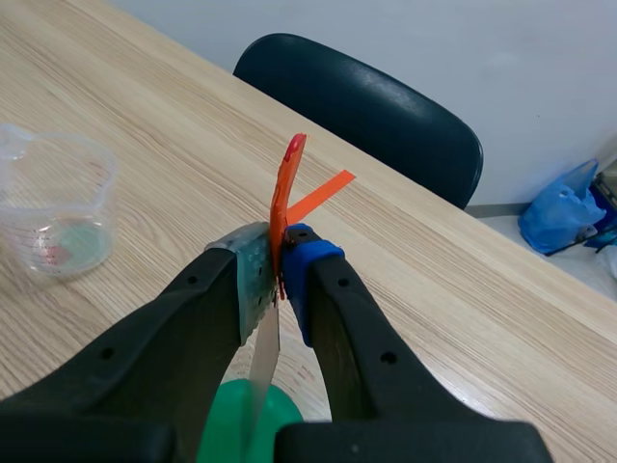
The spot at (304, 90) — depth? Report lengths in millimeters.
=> I'd estimate 600 mm.
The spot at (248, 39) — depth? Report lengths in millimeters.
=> I'd estimate 858 mm.
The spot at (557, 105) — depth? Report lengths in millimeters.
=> I'd estimate 1309 mm.
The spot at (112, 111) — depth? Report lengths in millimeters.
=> I'd estimate 474 mm.
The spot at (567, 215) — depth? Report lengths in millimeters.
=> I'd estimate 1565 mm.
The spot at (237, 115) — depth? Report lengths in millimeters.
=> I'd estimate 537 mm.
